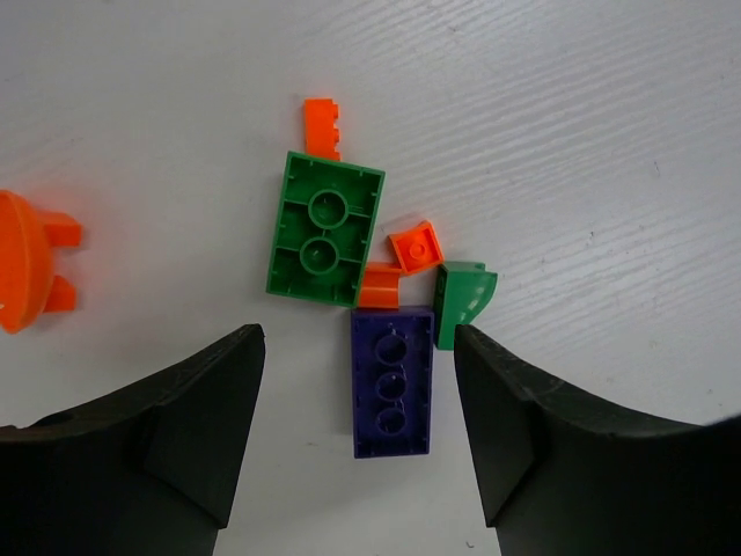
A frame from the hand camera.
the green brick at (330, 197) estimated length	4.8 centimeters
width across the blue brick at (391, 341)	3.0 centimeters
width (the green brick at (330, 197))	3.2 centimeters
